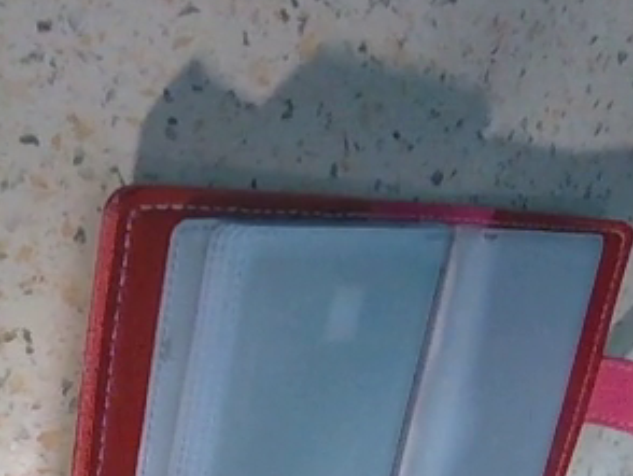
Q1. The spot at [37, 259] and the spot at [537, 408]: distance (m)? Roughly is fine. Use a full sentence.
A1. Between the spot at [37, 259] and the spot at [537, 408], the distance is 0.14 m.

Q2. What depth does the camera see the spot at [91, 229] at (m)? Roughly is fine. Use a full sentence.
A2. The spot at [91, 229] appears at a camera distance of 0.13 m.

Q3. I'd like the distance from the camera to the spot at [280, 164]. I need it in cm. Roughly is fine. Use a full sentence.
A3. The spot at [280, 164] has a depth from the camera of 15 cm.

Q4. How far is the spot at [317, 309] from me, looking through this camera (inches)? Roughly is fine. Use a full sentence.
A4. The spot at [317, 309] has a depth from the camera of 6 in.

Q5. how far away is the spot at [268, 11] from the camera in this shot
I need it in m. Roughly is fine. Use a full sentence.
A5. The spot at [268, 11] lies at roughly 0.14 m from the camera.

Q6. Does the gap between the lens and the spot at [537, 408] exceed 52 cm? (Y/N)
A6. N

